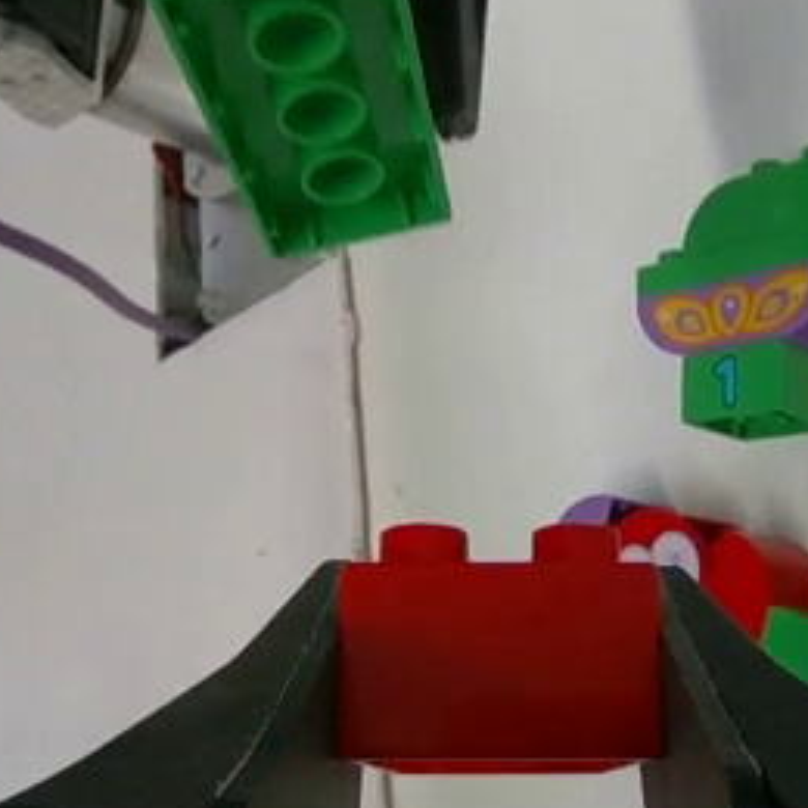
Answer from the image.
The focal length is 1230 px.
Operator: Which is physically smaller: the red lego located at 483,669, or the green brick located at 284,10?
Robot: the red lego
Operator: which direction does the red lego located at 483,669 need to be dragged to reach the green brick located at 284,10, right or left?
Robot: left
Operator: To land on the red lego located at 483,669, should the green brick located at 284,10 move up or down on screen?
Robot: down
